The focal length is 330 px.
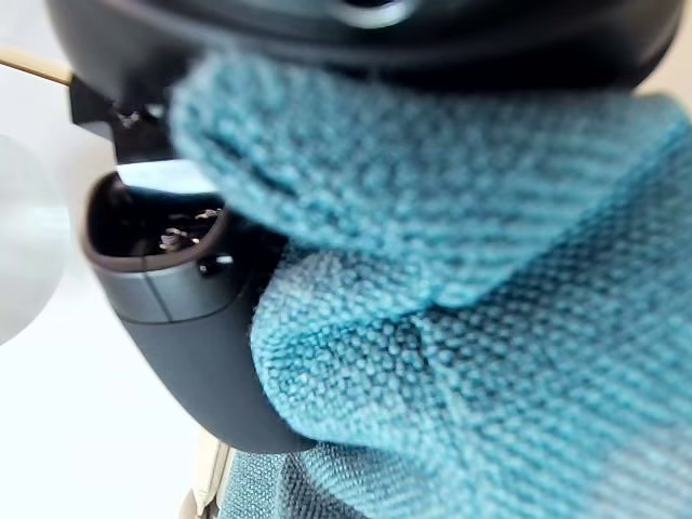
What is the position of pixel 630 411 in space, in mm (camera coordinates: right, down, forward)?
(40, 21, 47)

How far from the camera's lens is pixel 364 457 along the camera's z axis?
0.065 metres

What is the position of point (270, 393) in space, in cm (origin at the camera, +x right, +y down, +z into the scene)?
(-1.6, 2.5, 6.3)

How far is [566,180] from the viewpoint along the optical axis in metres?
0.049

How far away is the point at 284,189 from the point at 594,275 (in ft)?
0.156

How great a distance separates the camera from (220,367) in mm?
69

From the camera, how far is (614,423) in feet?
0.157

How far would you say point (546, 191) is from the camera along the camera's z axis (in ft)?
0.161

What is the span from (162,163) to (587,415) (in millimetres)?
77

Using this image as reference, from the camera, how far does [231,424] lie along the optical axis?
0.250 ft

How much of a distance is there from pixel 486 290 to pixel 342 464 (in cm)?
4.8

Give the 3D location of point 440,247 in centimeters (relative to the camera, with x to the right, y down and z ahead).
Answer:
(1.3, -0.3, 5.0)

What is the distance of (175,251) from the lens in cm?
5.7

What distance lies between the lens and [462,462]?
0.056m

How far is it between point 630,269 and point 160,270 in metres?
0.074

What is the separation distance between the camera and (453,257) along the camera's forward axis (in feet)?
0.162

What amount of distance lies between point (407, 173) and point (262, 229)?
0.028 meters

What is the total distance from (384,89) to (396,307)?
3.4cm
